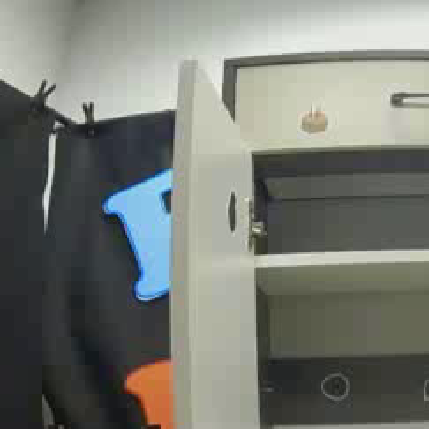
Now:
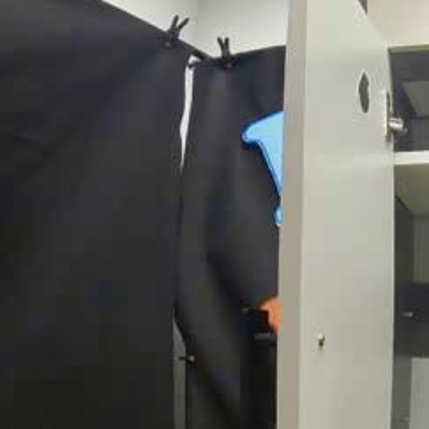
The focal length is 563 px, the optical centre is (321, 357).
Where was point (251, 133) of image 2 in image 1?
[112, 204]
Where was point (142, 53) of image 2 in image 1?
[11, 121]
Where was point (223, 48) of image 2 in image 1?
[87, 115]
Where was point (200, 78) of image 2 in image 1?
[63, 146]
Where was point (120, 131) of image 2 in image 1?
out of view
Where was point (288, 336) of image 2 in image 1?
out of view
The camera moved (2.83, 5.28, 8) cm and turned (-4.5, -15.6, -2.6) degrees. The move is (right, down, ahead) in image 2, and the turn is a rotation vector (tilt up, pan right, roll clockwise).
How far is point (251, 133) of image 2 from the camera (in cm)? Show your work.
In image 1: (112, 204)
Lens distortion: too large to triangulate
Estimated depth ≈ 117.8 cm
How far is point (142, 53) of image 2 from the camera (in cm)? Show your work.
In image 1: (11, 121)
Lens distortion: too large to triangulate
Estimated depth ≈ 100.4 cm
